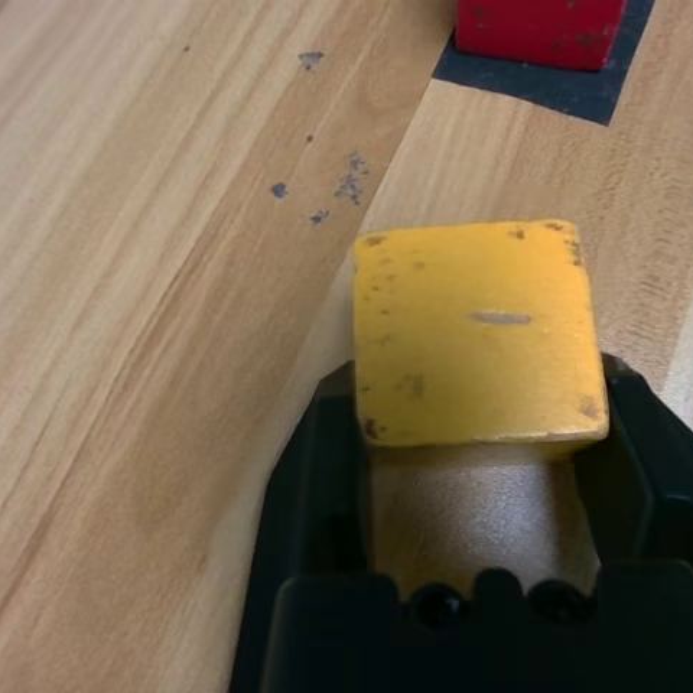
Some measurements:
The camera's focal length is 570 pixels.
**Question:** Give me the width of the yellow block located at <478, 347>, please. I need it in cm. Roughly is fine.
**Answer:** About 4 centimeters

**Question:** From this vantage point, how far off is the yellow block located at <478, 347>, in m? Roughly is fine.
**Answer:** About 0.10 meters

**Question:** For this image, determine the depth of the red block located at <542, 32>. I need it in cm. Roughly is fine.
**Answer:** About 14 centimeters

